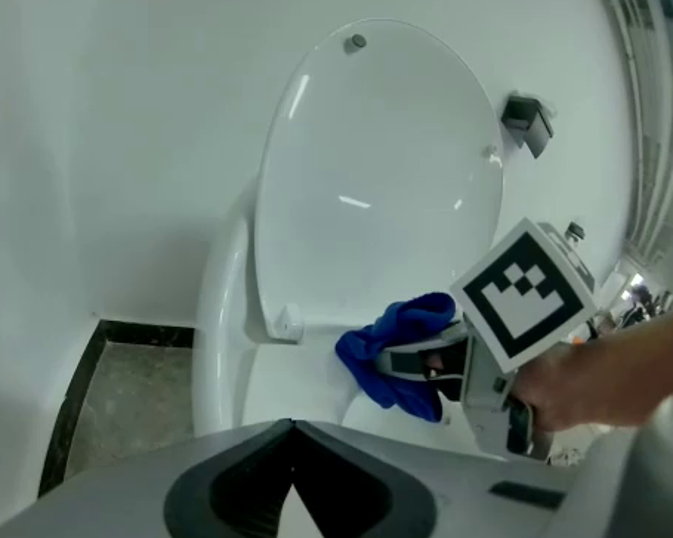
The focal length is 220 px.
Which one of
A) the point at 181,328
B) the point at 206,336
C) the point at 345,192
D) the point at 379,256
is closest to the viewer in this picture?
the point at 206,336

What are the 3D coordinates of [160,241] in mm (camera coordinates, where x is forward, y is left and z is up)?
(419, 395, 79)

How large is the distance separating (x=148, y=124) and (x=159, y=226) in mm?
218

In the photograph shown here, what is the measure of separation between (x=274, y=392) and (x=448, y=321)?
16.1 centimetres

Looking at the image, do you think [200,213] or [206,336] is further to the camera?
[200,213]

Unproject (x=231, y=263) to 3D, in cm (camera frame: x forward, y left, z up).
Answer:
(18.4, 9.2, 0.7)

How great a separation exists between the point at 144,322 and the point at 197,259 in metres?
0.267

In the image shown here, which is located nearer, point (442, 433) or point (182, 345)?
point (442, 433)

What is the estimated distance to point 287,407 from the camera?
15.6cm

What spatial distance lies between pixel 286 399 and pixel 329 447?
0.108 meters

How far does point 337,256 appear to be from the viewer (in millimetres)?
255

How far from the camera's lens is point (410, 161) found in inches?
10.54

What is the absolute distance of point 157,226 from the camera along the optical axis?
1.324 ft

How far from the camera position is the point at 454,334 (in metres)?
0.158

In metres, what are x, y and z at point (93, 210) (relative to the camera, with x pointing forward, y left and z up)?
(0.317, 0.509, 0.159)

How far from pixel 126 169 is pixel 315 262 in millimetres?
451

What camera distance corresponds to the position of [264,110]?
0.401m

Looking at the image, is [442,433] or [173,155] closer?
[442,433]

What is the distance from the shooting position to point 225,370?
153mm

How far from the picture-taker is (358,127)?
0.223 metres

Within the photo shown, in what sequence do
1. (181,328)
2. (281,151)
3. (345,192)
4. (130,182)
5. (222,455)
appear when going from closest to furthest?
1. (222,455)
2. (281,151)
3. (345,192)
4. (130,182)
5. (181,328)

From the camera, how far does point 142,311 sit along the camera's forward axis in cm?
45.9

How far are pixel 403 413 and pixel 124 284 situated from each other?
68.9 centimetres
